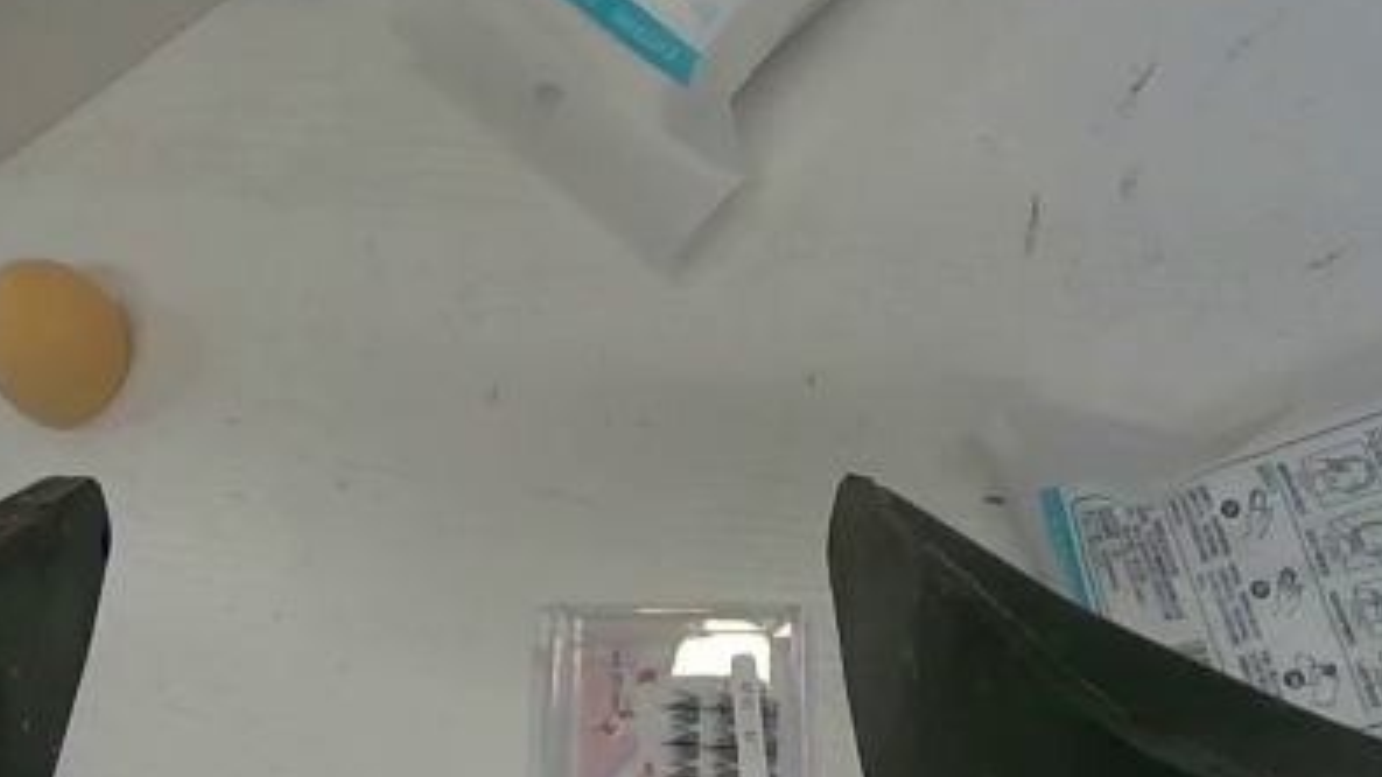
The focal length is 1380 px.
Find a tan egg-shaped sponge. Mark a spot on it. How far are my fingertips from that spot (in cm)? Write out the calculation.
Where the fingertips would meet: pixel (464, 516), depth: about 14.9 cm
Tan egg-shaped sponge: pixel (50, 327), depth: about 37.3 cm
Ahead = object depth - fingertip depth = 37.3 - 14.9 = 22.4 cm
Right of the fingertips: about -12.2 cm
Down from the fingertips: about -2.6 cm
Total distance = sqrt(ahead^2 + right^2 + down^2) = sqrt(22.4^2 + (-12.2)^2 + (-2.6)^2) = 25.6 cm
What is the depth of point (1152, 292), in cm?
31.8
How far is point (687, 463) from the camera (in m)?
0.34
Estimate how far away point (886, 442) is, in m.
0.33
